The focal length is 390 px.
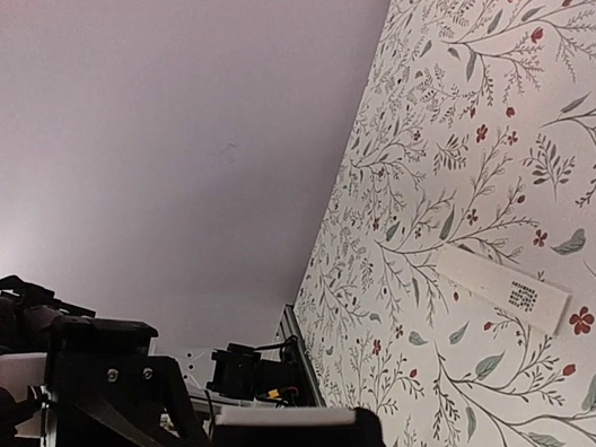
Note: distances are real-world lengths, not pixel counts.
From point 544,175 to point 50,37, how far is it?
0.831 meters

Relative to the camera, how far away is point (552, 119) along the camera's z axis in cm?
23.4

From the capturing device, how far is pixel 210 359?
0.567 metres

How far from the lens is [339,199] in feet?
2.181

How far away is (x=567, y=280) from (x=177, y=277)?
70.7 centimetres

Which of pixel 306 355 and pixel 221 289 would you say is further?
pixel 221 289

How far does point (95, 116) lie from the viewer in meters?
0.657

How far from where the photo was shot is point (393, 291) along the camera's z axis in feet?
1.343

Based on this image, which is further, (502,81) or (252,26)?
(252,26)

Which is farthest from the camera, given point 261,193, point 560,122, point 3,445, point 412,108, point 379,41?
point 261,193

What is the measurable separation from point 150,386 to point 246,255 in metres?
0.601

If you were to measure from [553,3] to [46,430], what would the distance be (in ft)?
1.515

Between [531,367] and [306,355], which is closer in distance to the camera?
[531,367]

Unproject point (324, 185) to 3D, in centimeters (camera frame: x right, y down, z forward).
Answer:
(5.3, -7.5, 76.7)

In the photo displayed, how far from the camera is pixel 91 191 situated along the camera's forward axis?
2.266 ft

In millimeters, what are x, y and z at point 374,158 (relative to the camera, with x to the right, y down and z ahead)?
(113, -96, 559)

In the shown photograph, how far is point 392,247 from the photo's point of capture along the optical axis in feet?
1.438

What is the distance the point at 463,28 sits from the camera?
1.236 feet

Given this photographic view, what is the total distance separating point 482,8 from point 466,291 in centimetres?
30.1

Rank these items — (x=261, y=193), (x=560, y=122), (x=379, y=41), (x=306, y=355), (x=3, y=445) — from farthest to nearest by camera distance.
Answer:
(x=261, y=193)
(x=379, y=41)
(x=306, y=355)
(x=560, y=122)
(x=3, y=445)

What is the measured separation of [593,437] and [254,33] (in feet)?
2.480

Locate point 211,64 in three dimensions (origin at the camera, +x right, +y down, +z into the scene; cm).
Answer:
(-16.3, -30.1, 67.7)

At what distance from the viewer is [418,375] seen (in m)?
0.319
